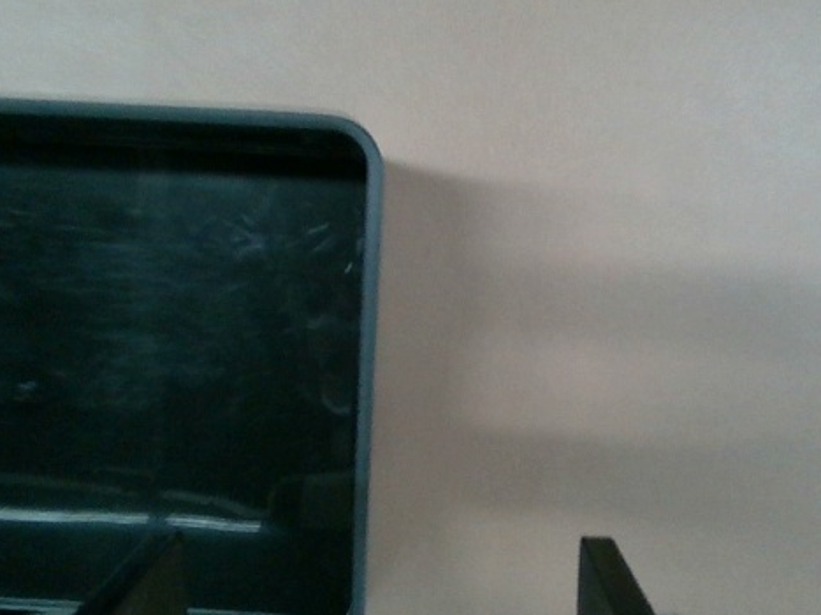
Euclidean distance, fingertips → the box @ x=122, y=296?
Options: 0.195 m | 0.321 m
0.195 m
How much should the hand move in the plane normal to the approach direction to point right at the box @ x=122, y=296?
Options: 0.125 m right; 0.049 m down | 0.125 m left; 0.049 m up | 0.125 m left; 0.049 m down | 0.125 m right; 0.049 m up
0.125 m left; 0.049 m up
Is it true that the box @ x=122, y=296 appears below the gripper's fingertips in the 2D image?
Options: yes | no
no
